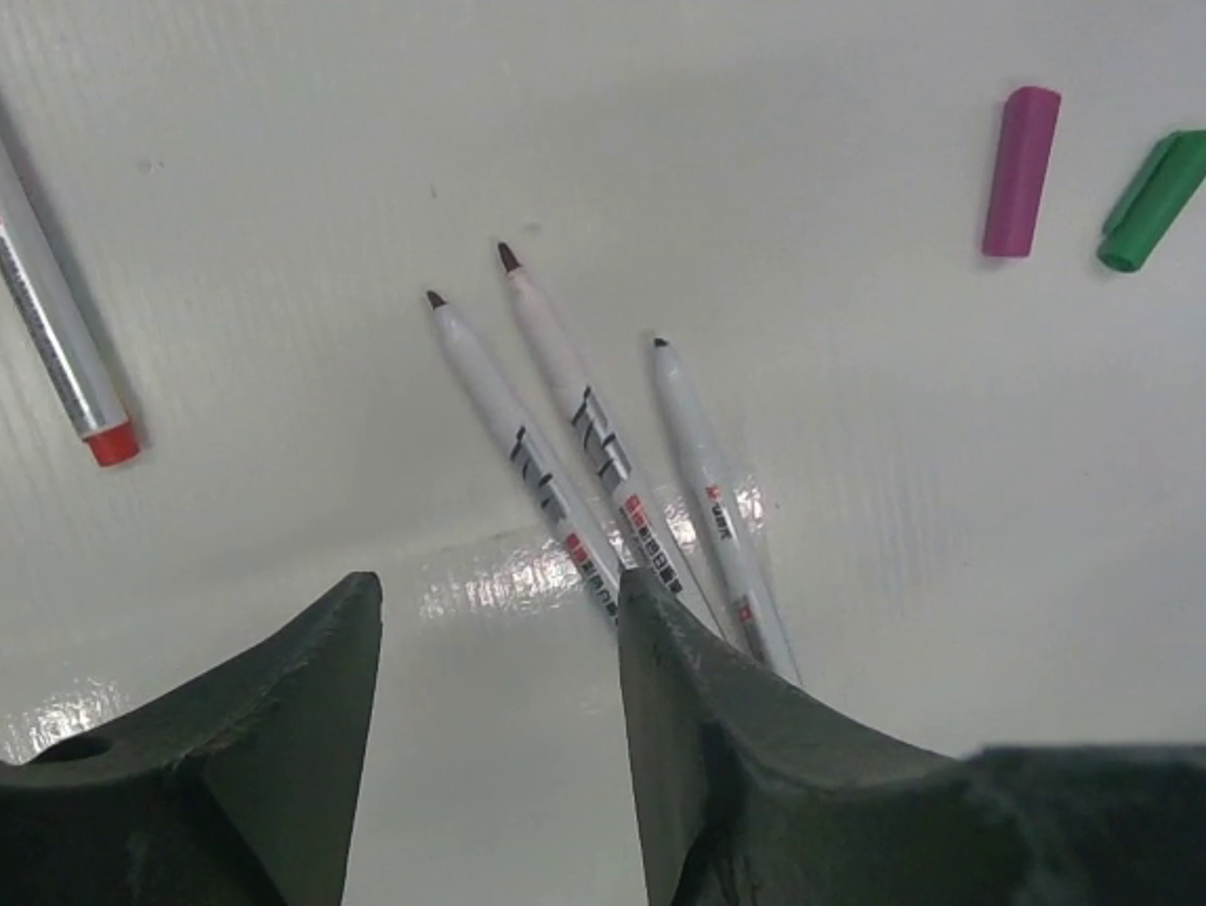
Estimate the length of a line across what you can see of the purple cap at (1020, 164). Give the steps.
True size ≈ 4.3 cm
Edges: (1002, 258), (1036, 87)
Size in pixels = √((1036 - 1002)² + (258 - 87)²) = 174 px
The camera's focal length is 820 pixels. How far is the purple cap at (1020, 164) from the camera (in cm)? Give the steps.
Depth = focal length × true size / size in pixels = 820 × 4.3 / 174 = 20.3 cm
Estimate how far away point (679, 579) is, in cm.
20.9
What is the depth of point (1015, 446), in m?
0.23
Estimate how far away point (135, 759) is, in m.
0.07
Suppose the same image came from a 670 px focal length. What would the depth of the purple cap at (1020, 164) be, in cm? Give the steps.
Depth = focal length × true size / size in pixels = 670 × 4.3 / 174 = 16.6 cm
